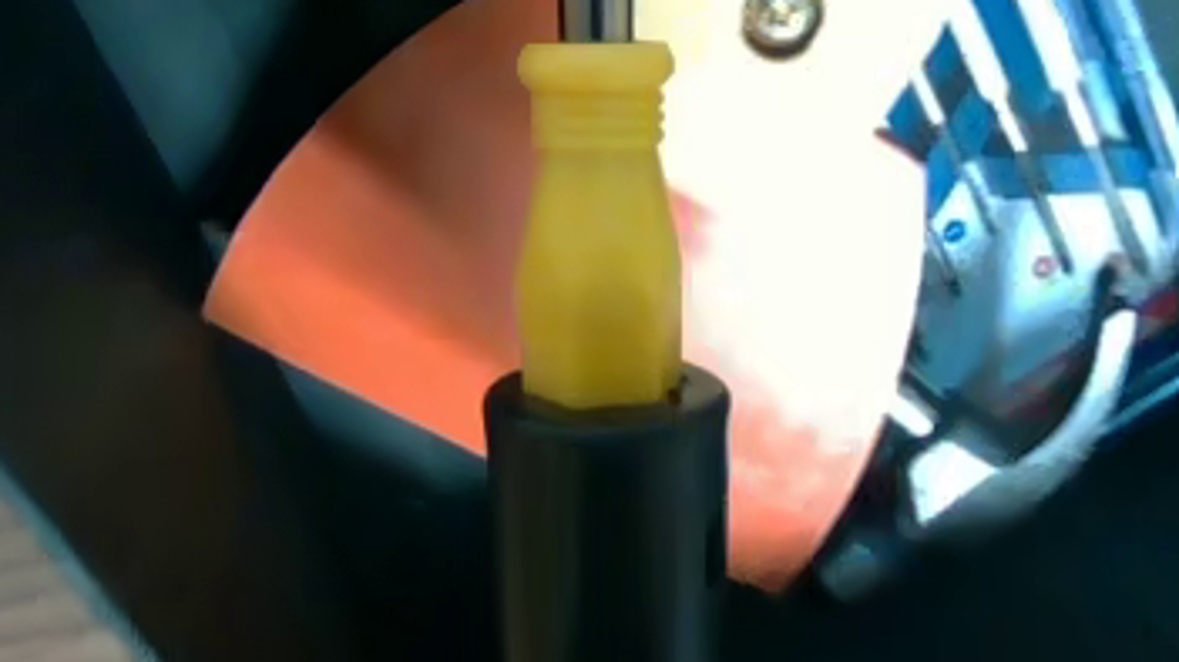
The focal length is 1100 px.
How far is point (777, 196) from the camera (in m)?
0.142
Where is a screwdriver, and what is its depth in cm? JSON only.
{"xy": [606, 415], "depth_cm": 7.7}
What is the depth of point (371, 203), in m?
0.136
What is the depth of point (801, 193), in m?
0.142
